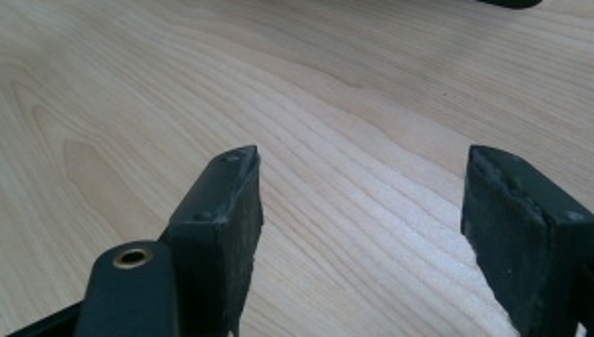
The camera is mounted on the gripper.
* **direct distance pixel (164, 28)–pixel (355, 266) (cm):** 22.9
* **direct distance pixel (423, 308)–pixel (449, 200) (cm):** 4.5
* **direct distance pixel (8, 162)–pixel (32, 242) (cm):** 7.7
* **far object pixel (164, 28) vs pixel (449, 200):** pixel (164, 28)
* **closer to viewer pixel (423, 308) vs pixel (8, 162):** pixel (423, 308)
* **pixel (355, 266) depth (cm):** 17.7
